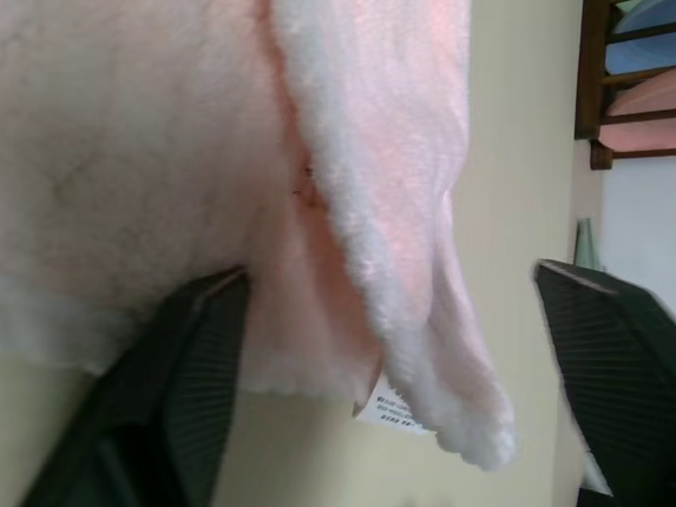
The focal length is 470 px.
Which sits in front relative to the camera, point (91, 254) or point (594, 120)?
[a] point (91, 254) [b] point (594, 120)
a
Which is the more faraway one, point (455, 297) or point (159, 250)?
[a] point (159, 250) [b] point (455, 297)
b
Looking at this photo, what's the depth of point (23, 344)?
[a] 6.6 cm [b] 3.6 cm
a
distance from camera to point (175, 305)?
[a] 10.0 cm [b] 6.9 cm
b
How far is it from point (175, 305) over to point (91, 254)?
1.6 cm.
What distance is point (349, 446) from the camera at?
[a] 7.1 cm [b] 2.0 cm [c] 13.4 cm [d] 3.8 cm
c
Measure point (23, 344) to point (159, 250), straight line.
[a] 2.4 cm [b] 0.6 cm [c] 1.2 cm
a
